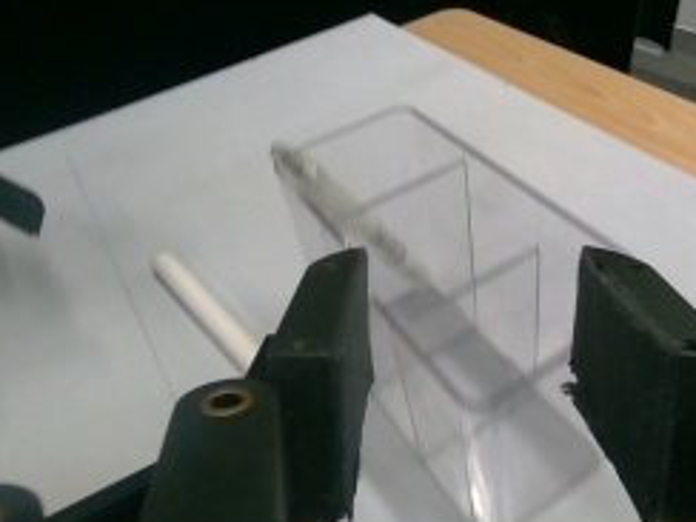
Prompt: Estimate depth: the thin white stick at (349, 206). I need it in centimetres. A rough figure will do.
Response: 21 centimeters

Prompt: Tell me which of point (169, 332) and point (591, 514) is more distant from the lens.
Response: point (169, 332)

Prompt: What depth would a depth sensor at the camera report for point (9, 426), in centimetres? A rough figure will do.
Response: 30 centimeters

